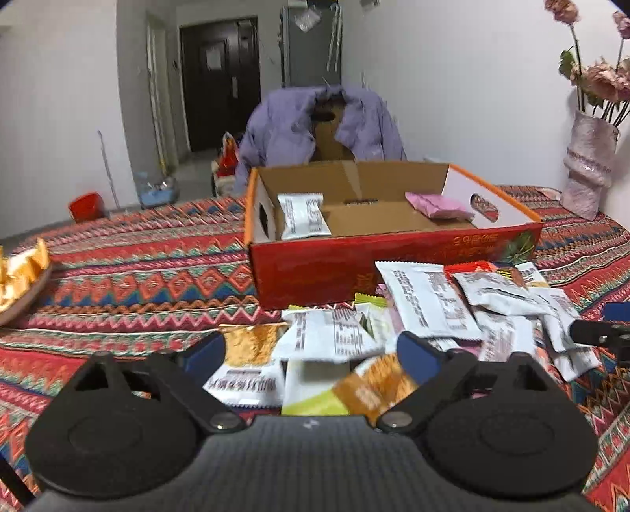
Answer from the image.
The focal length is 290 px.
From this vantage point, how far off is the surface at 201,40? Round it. 3.2 m
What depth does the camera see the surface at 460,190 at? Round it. 0.4 m
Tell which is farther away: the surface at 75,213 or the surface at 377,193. The surface at 75,213
